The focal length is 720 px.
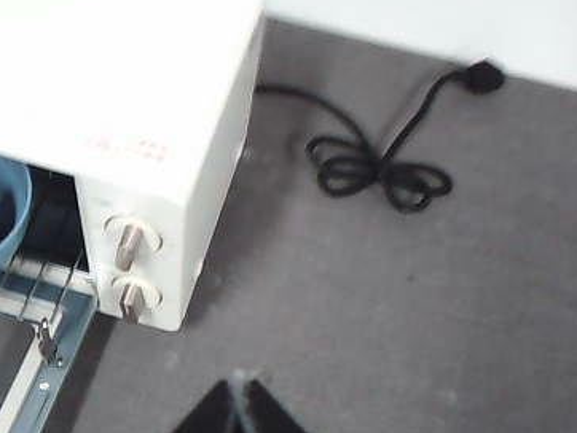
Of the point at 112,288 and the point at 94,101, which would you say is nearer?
the point at 94,101

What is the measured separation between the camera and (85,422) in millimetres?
526

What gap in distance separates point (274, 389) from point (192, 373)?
0.221 ft

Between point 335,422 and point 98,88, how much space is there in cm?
30.9

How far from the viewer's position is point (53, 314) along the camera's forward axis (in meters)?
0.52

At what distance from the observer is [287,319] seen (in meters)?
0.60

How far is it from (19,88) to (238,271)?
25.9 centimetres

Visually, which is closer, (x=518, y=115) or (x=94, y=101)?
(x=94, y=101)

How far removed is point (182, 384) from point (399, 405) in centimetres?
17.4

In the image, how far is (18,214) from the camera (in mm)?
474

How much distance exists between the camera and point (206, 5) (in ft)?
1.62

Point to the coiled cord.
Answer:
(372, 172)

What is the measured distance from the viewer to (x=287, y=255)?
63.8cm

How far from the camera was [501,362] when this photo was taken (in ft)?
2.01

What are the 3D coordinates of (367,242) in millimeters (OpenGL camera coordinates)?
(72, -24, -661)

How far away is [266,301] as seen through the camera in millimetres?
608

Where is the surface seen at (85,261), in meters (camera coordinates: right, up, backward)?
(-0.157, -0.035, -0.544)

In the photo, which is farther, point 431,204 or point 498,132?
point 498,132
